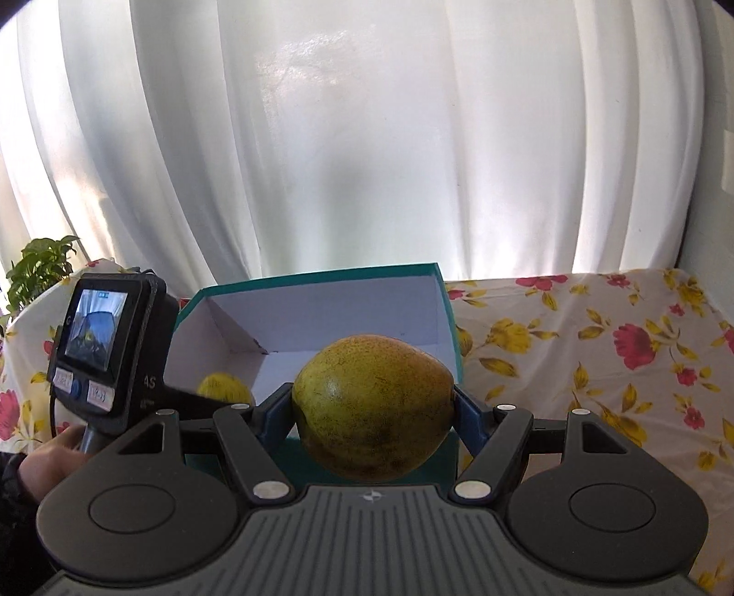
- What depth does the camera see the floral tablecloth at <597, 367> at?
1) 32.7 cm
2) 15.2 cm
- 1
- What depth does the camera see the point at <537, 127> at?
1) 116.6 cm
2) 35.4 cm
3) 64.2 cm
4) 211.8 cm
- 2
- What depth does the camera see the point at <532, 69> at?
1) 90.6 cm
2) 30.6 cm
3) 52.6 cm
4) 17.8 cm
- 2
- What depth does the camera see the point at <201, 272> at?
1) 60.6 cm
2) 119.9 cm
- 1
